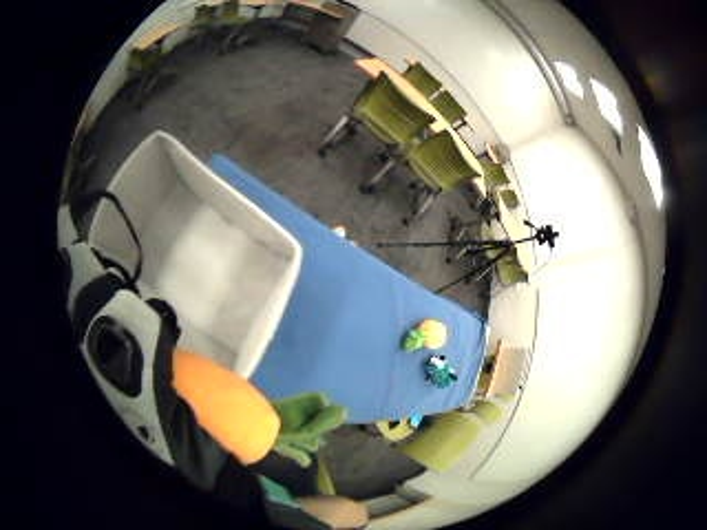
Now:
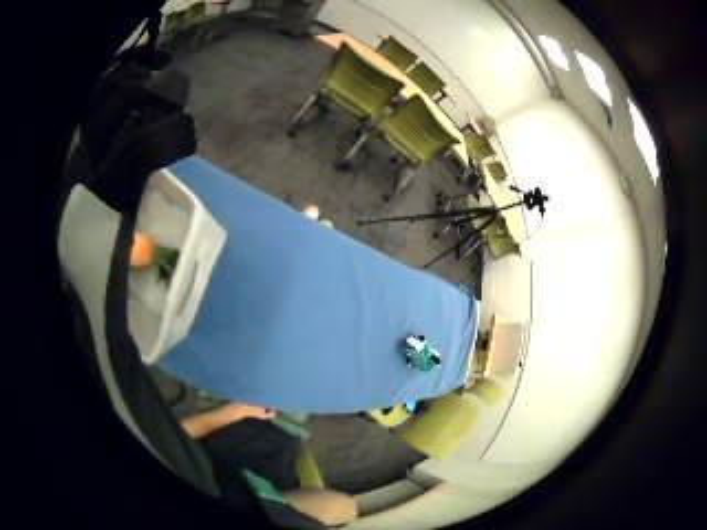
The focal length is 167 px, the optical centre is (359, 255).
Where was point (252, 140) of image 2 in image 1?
[284, 154]
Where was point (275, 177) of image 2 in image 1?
[305, 194]
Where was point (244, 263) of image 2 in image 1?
[306, 287]
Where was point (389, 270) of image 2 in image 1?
[420, 297]
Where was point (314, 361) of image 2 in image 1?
[356, 374]
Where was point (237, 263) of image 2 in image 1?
[300, 286]
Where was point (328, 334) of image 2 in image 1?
[369, 351]
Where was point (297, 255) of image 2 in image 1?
[351, 281]
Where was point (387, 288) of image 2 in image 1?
[417, 312]
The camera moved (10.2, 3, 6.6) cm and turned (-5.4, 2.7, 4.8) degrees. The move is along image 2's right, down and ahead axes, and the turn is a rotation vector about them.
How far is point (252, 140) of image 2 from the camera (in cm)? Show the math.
In image 1: (284, 154)
Lens distortion: too large to triangulate
Depth by eye ≈ 99.8 cm
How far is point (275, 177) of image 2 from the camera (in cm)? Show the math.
In image 1: (305, 194)
Lens distortion: too large to triangulate
Depth by eye ≈ 106.6 cm
